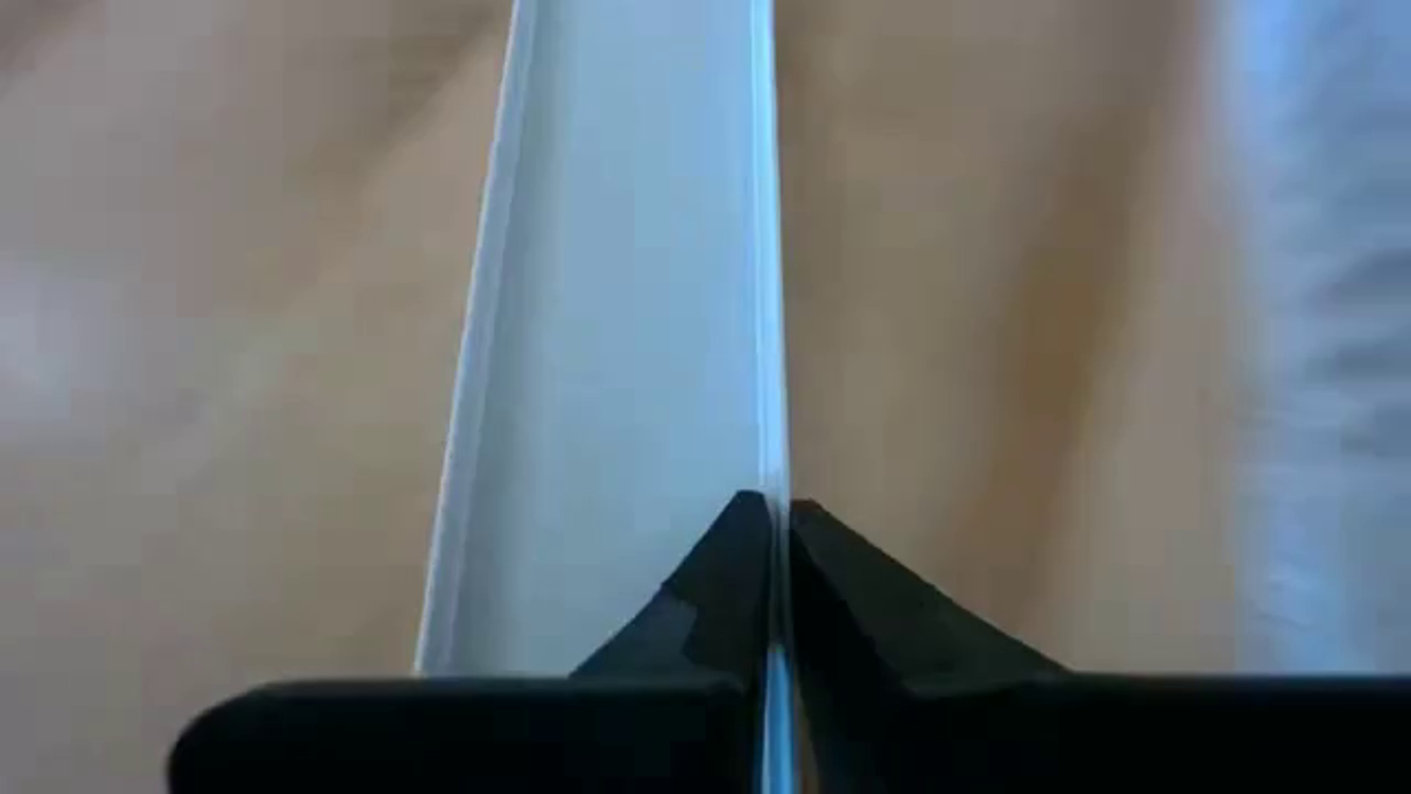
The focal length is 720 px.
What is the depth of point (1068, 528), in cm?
14.8
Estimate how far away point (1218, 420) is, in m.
0.16
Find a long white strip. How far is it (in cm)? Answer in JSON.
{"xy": [620, 382], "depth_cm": 13.6}
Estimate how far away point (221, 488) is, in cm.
12.9
